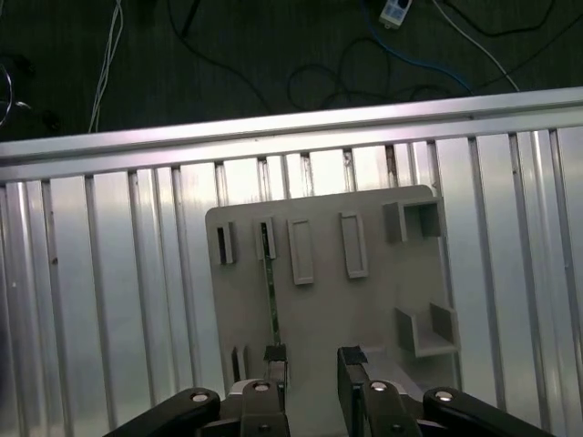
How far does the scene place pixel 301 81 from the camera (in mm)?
1176

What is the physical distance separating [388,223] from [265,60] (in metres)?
1.023

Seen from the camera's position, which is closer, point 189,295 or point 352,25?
point 189,295

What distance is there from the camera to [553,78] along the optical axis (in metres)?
1.214

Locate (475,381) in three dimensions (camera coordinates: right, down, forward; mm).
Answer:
(171, 147, 332)

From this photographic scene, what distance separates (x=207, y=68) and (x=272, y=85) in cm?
22.1

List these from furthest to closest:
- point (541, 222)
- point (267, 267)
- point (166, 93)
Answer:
point (166, 93)
point (541, 222)
point (267, 267)

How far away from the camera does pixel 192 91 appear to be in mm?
1166

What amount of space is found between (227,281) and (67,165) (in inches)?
7.15

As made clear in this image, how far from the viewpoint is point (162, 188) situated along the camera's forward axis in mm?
331

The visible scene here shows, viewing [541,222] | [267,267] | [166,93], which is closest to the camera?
[267,267]

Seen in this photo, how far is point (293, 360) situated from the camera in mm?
321

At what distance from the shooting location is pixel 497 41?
3.982 ft

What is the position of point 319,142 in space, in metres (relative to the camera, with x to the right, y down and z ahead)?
(0.026, -0.075, 0.334)

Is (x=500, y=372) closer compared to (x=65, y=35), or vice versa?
(x=500, y=372)

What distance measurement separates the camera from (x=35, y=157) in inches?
12.90

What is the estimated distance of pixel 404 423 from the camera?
91mm

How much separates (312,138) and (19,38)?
1.351 meters

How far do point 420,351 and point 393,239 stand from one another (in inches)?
3.69

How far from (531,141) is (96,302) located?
0.435m

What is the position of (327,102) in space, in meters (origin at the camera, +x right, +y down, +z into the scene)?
(0.118, -0.395, 1.178)

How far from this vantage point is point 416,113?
336mm

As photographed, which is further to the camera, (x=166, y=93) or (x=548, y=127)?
(x=166, y=93)
